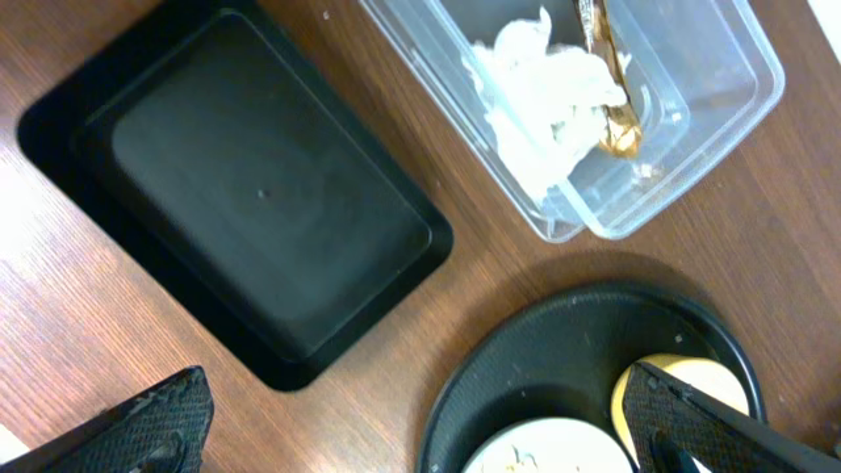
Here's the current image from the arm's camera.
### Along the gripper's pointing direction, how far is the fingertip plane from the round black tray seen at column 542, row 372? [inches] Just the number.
9.2

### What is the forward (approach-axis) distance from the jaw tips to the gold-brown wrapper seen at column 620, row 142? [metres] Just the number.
0.298

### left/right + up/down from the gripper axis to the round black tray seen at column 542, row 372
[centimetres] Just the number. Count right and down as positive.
11.3, 21.7

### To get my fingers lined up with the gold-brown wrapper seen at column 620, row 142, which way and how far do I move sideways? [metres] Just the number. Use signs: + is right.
0.173

